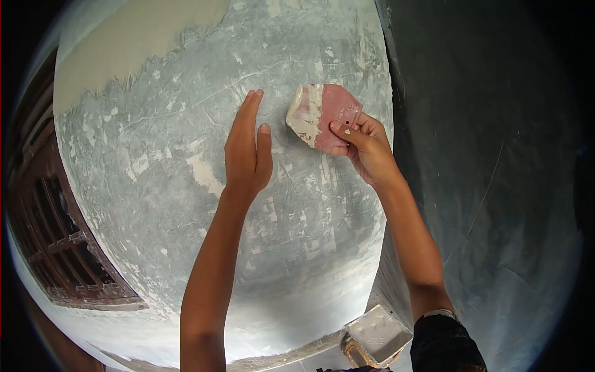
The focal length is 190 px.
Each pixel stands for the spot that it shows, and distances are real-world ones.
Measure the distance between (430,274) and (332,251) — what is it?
1.116 ft

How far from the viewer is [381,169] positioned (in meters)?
0.25

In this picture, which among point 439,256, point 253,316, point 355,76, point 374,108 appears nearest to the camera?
point 439,256

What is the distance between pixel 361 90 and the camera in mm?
392

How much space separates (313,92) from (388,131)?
0.32 m

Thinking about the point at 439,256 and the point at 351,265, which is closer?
the point at 439,256

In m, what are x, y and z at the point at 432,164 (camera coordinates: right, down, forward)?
(0.361, -0.069, 0.410)

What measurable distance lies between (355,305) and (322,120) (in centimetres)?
93.0

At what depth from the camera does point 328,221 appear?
511 millimetres

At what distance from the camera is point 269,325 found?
65.0 centimetres

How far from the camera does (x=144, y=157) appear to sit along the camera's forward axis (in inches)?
11.31

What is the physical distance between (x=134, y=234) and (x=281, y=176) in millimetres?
396

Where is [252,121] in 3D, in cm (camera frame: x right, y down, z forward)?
(-6.0, -9.3, 24.0)

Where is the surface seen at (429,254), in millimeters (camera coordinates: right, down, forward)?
(229, 109, 256)

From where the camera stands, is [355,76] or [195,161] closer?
[195,161]

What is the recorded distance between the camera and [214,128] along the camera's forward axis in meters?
0.33

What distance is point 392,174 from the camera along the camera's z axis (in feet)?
0.81

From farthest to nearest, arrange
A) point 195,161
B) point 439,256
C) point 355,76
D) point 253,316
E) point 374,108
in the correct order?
point 253,316
point 374,108
point 355,76
point 195,161
point 439,256

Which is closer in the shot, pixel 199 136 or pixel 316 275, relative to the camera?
pixel 199 136

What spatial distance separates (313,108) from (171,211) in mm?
356

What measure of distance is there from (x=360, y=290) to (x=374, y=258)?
215mm

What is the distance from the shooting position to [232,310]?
54.7 cm

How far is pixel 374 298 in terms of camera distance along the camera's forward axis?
1513 mm
